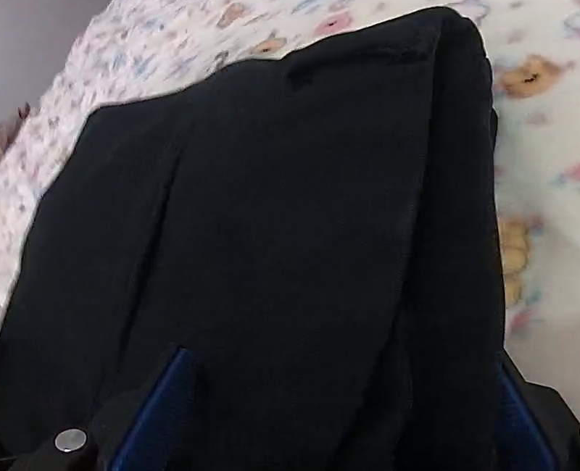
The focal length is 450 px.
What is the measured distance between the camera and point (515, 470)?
0.072 m

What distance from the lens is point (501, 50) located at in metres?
0.148

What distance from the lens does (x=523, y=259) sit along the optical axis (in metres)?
0.105

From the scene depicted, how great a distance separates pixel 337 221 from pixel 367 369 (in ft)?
0.134

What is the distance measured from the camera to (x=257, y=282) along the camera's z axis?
0.125 meters

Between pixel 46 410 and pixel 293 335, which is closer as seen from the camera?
pixel 293 335

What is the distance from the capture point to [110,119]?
267 mm

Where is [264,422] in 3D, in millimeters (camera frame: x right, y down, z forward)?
(-7, 45, 101)

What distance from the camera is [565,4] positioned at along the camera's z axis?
0.139 meters

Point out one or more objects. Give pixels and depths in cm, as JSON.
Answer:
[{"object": "pants", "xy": [275, 267], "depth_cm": 12.4}]

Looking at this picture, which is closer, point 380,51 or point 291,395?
point 291,395

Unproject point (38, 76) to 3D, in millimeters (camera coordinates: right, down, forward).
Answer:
(-1551, -947, 2284)

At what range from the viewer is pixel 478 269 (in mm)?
94

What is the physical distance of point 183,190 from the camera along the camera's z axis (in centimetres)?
16.8

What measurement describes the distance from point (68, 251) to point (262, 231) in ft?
0.456

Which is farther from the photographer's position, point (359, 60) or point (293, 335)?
point (359, 60)

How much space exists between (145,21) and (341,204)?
0.718m

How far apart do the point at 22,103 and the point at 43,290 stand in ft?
8.454
